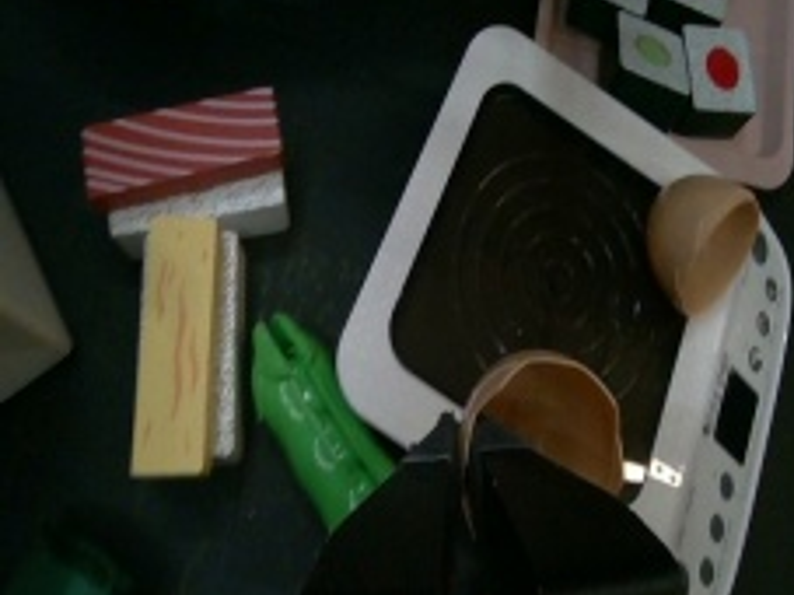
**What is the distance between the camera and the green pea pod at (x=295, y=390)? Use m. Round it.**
0.20

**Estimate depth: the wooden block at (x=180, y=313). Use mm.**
195

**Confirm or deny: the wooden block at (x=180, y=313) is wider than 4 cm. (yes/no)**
No.

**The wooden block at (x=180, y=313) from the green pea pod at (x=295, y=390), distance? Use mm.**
46

